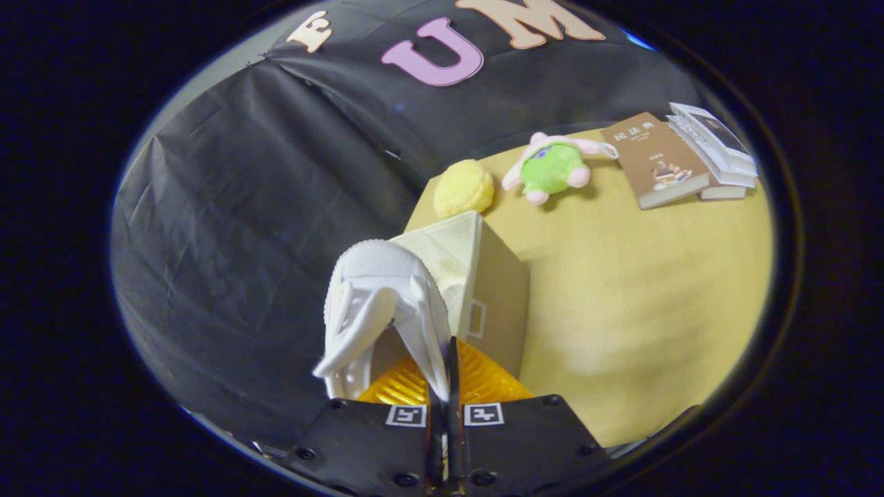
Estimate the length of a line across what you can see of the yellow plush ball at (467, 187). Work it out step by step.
Real span ≈ 14.7 cm
Endpoints: (432, 193), (494, 183)
Span in the image = √((494 − 432)² + (193 − 183)²) = 63 px
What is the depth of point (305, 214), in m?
0.677
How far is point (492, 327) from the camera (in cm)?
23.0
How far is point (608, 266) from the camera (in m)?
0.284
